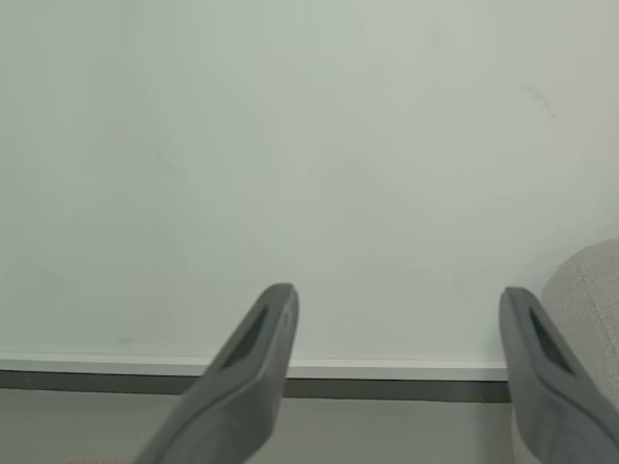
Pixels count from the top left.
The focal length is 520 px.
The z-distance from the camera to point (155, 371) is 0.790 metres.
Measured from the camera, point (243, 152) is 0.616 metres away.
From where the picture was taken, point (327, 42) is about 0.541 metres away.
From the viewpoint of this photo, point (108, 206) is 0.691 metres away.
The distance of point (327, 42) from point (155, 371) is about 0.531 metres.
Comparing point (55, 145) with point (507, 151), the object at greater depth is point (55, 145).
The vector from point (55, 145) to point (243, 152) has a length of 0.228 metres.
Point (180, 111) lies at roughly 0.612 metres from the camera.
